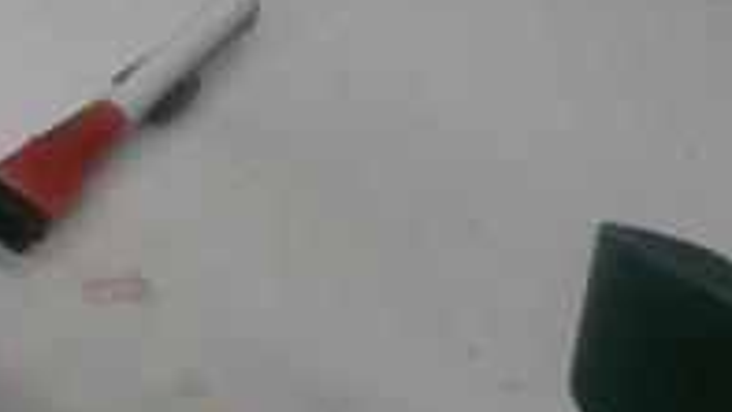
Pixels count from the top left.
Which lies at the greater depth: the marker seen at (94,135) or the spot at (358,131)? spot at (358,131)
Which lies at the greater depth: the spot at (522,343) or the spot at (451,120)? spot at (451,120)
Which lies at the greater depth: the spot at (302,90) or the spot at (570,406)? spot at (302,90)
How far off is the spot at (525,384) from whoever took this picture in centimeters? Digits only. 19.1
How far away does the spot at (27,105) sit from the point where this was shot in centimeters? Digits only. 19.8
